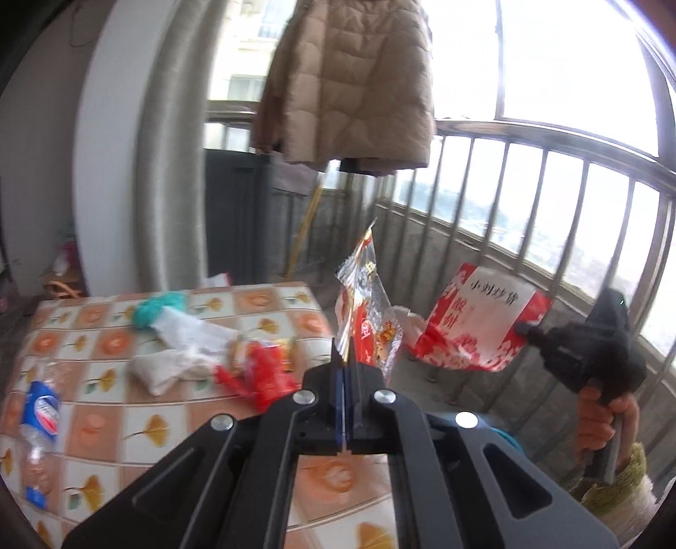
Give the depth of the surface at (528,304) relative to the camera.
25.0 cm.
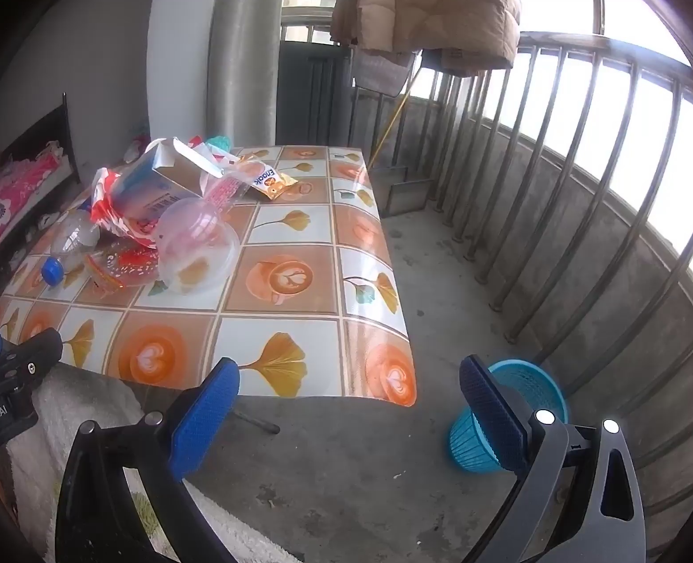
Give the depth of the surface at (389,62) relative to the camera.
101.8 cm.
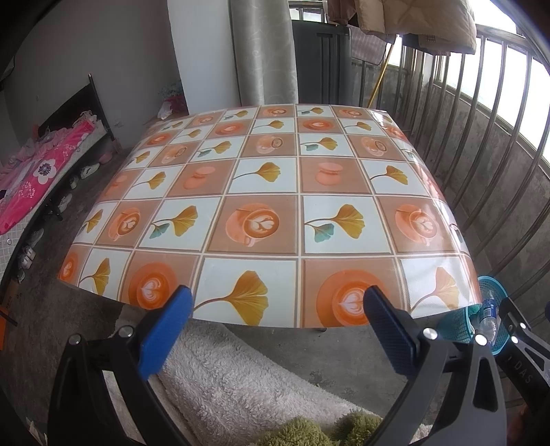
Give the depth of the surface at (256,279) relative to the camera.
19.1 cm.
